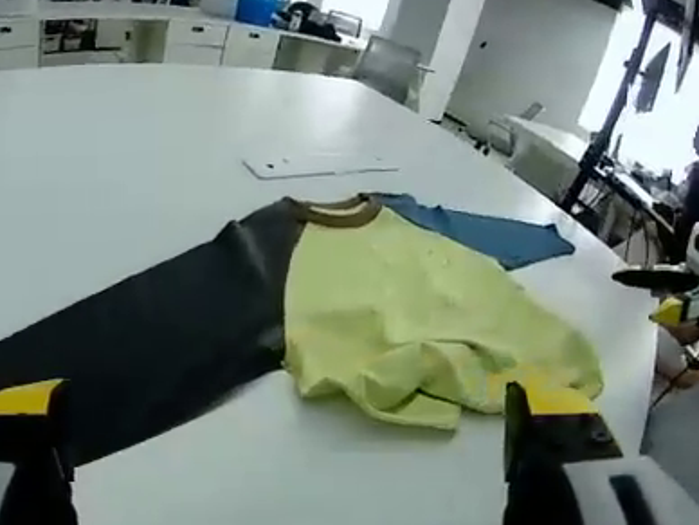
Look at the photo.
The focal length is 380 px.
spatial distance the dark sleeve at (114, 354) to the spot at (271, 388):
11.2 centimetres
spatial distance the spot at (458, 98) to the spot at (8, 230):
537.7 centimetres
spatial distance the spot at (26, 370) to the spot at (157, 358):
9.7 centimetres
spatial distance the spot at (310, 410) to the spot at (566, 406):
19.6 centimetres
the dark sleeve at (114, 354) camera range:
21.7 centimetres
